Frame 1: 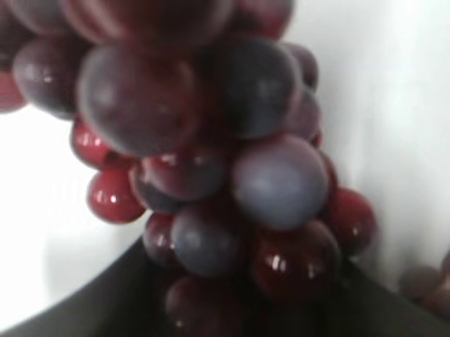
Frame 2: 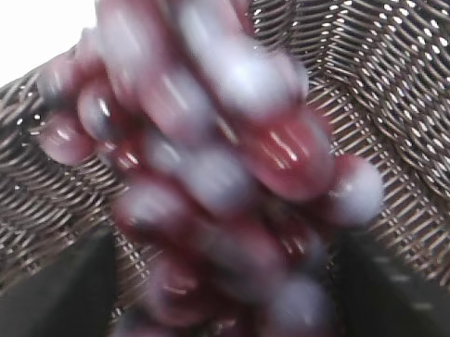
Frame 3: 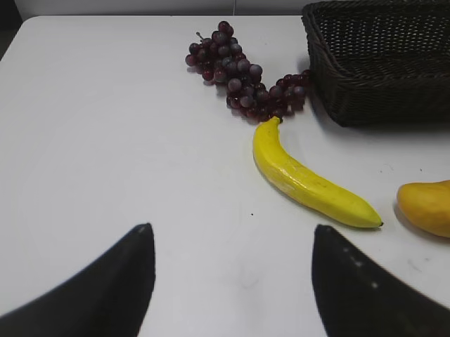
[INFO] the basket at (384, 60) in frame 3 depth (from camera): 56 centimetres
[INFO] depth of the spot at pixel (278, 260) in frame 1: 7 centimetres
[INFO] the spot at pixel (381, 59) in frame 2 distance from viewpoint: 24 centimetres
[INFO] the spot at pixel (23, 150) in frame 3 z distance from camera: 44 centimetres
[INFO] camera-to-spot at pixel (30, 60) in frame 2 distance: 28 centimetres
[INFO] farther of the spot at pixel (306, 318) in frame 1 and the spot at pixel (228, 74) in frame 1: The spot at pixel (306, 318) in frame 1
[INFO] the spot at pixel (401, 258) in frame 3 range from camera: 36 centimetres
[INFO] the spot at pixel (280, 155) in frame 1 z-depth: 7 centimetres
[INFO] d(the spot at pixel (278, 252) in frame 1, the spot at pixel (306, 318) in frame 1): 2 centimetres
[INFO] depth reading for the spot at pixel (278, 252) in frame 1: 7 centimetres
